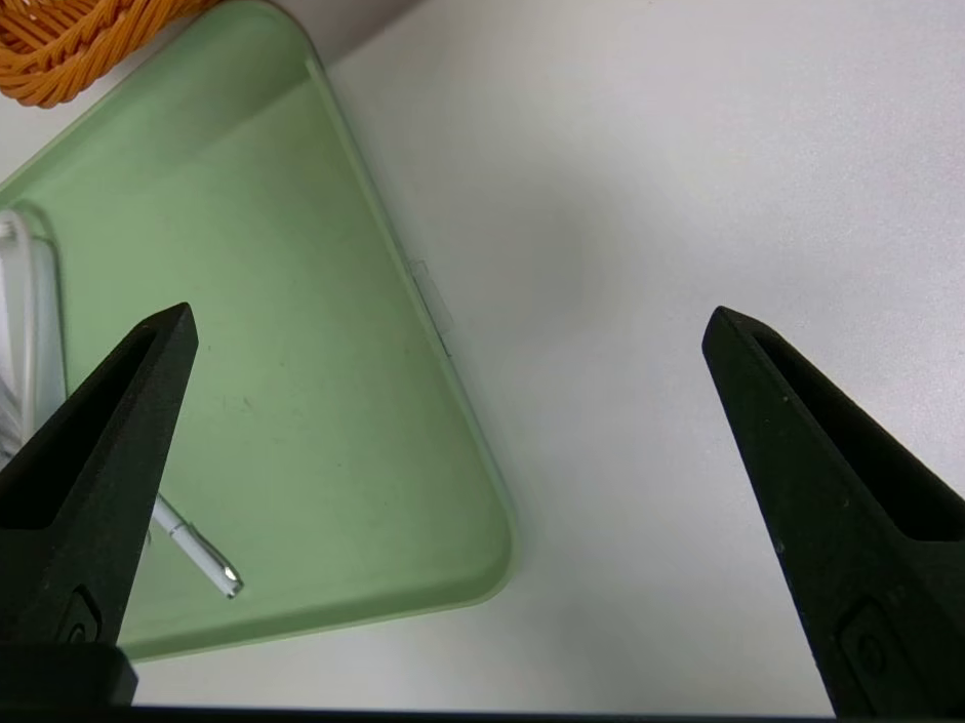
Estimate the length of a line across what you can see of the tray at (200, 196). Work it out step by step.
Real size ≈ 27.5 cm
Edge pixels: (106, 96), (338, 624)
Apparent size = √((338 − 106)² + (624 − 96)²) = 577 px
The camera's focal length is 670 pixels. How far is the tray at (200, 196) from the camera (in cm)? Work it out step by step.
Distance = focal length × real size ÷ apparent size = 670 × 27.5 ÷ 577 = 31.9 cm
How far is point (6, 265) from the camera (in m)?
0.339
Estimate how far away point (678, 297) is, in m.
0.232
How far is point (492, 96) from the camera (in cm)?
24.3
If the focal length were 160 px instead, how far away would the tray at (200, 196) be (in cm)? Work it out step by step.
Distance = focal length × real size ÷ apparent size = 160 × 27.5 ÷ 577 = 7.6 cm
